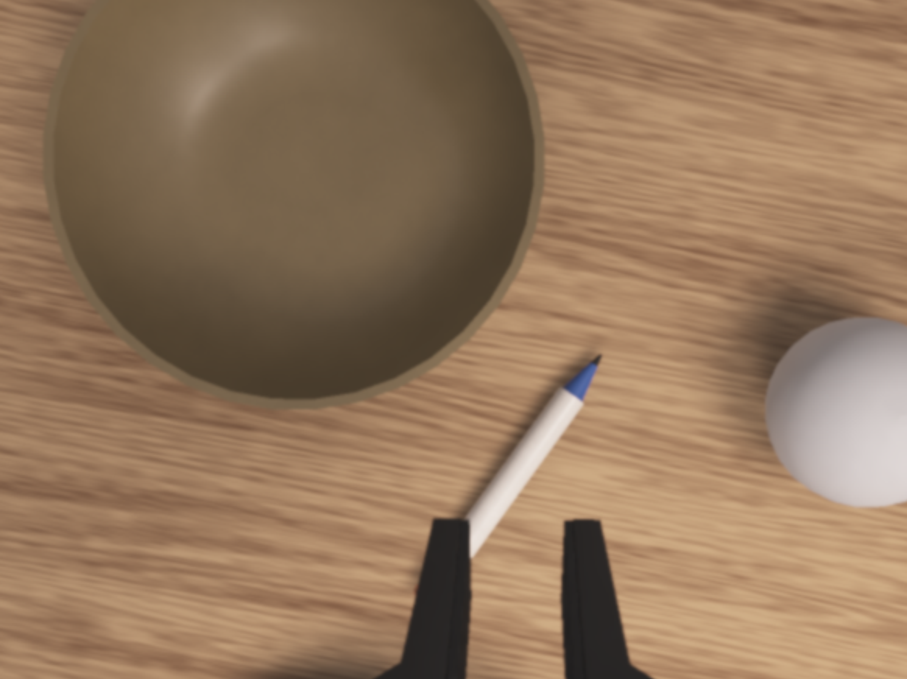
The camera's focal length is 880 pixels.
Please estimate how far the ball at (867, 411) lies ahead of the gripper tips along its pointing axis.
6.8 cm.
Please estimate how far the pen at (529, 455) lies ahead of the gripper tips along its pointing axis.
10.0 cm.
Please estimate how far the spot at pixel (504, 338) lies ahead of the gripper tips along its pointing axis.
12.6 cm.
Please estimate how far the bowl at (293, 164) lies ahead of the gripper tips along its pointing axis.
14.8 cm.
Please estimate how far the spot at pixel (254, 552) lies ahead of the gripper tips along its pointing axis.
9.3 cm.
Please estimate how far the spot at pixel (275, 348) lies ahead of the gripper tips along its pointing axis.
10.9 cm.
